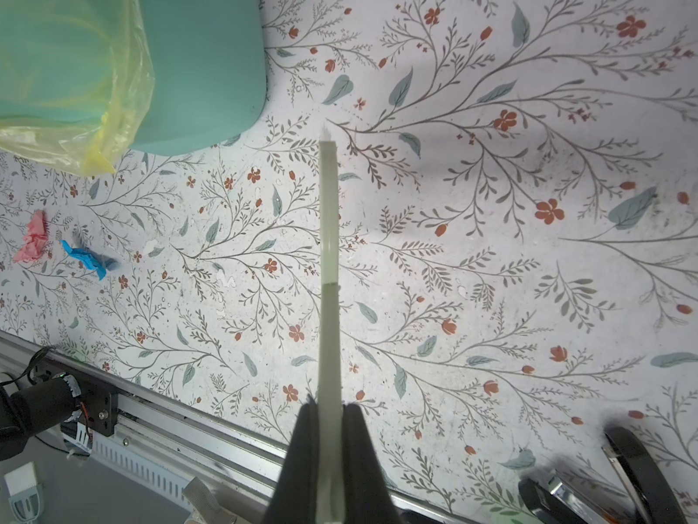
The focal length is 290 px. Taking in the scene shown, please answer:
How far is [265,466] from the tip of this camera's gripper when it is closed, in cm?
31.1

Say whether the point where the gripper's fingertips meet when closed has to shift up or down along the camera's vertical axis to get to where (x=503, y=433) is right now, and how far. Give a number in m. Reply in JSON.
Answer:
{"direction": "down", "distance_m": 0.087}

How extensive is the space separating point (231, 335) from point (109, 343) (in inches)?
9.02

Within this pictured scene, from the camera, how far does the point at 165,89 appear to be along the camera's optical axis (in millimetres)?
201

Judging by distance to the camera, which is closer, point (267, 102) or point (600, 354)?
point (600, 354)

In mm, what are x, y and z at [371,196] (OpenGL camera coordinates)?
(20, 58, -280)

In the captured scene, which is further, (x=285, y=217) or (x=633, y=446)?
(x=285, y=217)

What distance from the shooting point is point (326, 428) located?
8.3cm

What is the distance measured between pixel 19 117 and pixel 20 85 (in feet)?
0.29

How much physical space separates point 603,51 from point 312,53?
0.24 m

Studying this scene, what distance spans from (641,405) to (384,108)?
0.967 feet

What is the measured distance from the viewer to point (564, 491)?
0.23 meters

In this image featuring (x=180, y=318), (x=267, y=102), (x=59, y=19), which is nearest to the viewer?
(x=59, y=19)

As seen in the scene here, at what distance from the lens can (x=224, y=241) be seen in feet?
1.11

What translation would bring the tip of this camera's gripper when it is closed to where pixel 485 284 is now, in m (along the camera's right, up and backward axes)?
(0.121, 0.031, -0.159)

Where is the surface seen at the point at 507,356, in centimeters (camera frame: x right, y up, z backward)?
(13.0, -7.3, -25.3)

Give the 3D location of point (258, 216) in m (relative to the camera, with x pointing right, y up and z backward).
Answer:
(-0.102, 0.048, -0.321)

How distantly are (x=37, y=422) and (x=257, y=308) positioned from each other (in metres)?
0.36

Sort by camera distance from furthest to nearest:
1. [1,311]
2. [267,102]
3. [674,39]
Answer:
1. [1,311]
2. [267,102]
3. [674,39]

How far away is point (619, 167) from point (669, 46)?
0.08 m

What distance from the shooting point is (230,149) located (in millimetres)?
327

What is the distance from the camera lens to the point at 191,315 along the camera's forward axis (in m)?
0.36

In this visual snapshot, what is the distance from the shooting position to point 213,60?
0.22 meters

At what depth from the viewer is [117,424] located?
1.364ft

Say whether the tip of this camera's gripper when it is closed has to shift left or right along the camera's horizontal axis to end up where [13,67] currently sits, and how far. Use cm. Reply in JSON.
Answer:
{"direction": "left", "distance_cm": 15.7}

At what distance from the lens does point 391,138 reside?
27.0 centimetres
